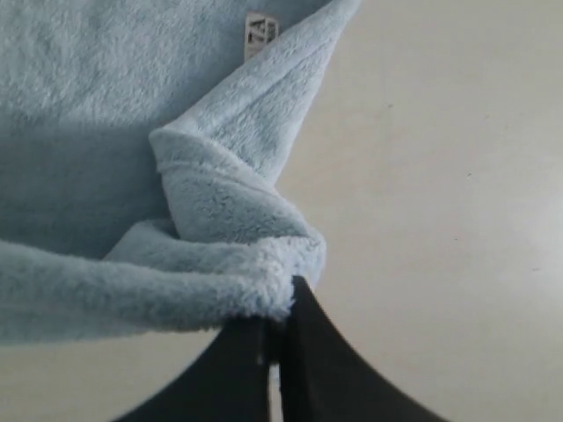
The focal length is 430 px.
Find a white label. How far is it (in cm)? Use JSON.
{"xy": [260, 33], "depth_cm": 26.6}
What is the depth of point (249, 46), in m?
0.26
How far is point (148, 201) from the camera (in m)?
0.24
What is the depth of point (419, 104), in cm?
30.4
